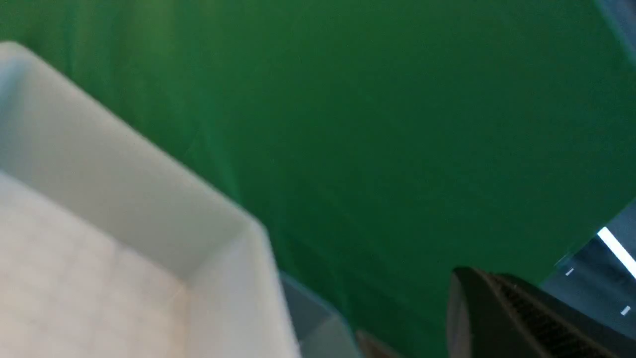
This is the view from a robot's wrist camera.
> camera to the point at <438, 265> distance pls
I'd estimate 819 millimeters.
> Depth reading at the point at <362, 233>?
Its depth is about 766 millimeters.
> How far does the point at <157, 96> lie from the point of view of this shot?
621 millimeters from the camera.
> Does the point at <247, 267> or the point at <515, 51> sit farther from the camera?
It would be the point at <515, 51>.
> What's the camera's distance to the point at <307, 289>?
Its depth is about 781 millimeters.
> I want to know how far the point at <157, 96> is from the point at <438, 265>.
552 millimeters or so.
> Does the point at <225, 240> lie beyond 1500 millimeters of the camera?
No
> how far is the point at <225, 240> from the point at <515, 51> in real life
Around 523 millimeters, point to point.
